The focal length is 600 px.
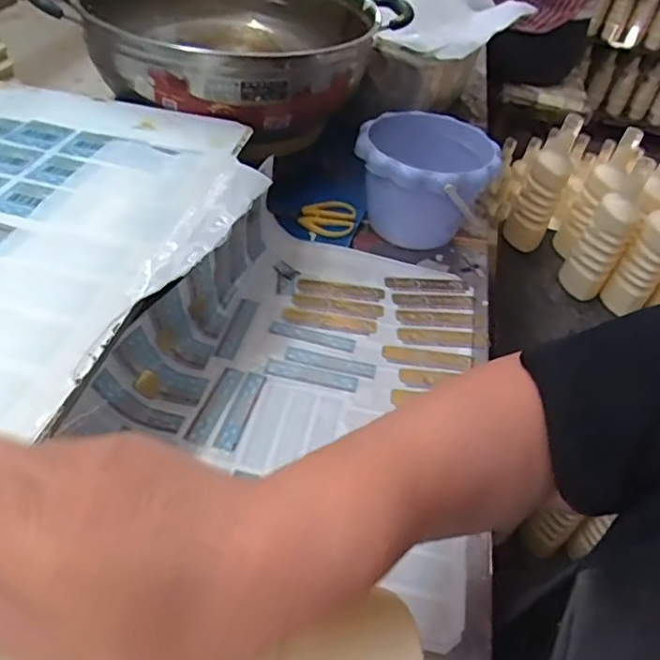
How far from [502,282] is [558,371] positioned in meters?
0.86

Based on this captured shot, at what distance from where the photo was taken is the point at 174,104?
59.1cm

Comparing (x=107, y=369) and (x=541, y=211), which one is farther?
(x=541, y=211)

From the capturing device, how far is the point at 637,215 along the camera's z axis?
1031 mm

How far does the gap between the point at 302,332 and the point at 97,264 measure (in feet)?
0.70

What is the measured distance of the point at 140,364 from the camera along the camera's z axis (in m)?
0.50

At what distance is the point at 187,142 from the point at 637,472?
0.46 metres

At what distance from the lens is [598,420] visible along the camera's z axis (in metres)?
0.32

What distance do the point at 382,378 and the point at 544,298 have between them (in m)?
0.70

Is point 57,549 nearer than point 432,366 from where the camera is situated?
Yes

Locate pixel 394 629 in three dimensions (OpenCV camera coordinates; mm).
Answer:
(29, 136, 272)

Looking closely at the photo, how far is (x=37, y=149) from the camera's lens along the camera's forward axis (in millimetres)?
524

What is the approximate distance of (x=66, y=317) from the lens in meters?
0.38

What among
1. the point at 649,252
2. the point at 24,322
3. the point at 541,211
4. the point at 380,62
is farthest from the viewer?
the point at 541,211

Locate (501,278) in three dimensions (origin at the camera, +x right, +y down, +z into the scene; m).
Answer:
(0.339, -0.101, 1.188)

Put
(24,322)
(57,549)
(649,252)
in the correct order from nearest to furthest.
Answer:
1. (57,549)
2. (24,322)
3. (649,252)

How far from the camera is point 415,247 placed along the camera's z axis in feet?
2.30

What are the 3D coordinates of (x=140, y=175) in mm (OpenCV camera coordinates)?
(-159, -129, 503)

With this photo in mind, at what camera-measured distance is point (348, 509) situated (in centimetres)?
23.8

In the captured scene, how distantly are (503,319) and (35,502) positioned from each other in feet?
3.28

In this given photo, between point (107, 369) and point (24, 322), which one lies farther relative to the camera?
point (107, 369)

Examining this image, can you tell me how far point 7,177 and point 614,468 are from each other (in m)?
0.49

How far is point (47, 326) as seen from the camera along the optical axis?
1.233ft
